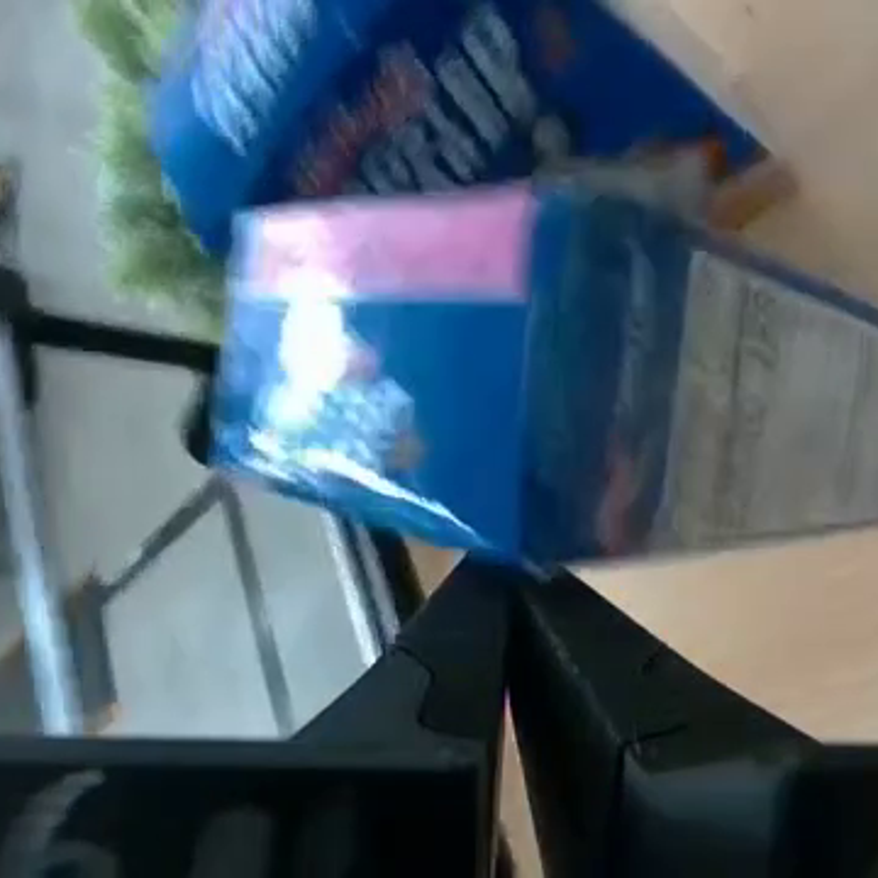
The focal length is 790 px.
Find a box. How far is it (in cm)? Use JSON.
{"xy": [535, 376], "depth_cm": 9.0}
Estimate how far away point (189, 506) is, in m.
2.034
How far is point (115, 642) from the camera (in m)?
2.243
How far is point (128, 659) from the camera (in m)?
2.181
